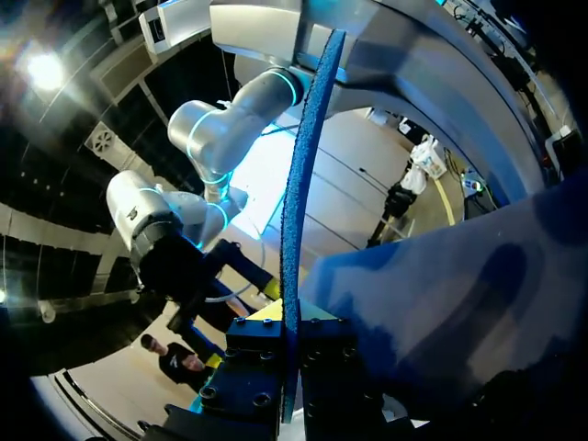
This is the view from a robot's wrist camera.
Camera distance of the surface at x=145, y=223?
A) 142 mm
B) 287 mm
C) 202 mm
C) 202 mm
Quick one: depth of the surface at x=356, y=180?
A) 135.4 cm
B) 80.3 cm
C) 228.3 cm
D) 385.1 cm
C) 228.3 cm
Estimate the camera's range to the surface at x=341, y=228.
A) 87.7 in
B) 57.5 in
A) 87.7 in
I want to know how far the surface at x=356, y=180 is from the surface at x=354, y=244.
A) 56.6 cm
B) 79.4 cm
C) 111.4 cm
B) 79.4 cm
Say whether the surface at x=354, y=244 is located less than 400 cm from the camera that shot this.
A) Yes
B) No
A) Yes
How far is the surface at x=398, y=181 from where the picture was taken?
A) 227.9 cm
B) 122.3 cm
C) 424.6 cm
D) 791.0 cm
A) 227.9 cm
